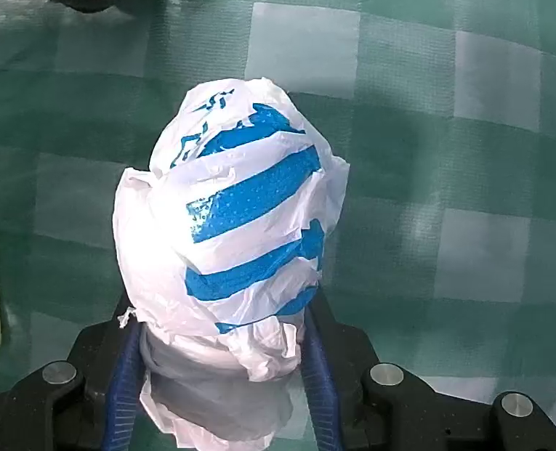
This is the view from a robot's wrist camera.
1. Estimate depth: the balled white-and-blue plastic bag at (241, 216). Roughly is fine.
Roughly 8 cm.
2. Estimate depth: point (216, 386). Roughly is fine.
Roughly 10 cm.
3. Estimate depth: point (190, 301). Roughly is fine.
Roughly 9 cm.
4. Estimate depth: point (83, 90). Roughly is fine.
Roughly 14 cm.
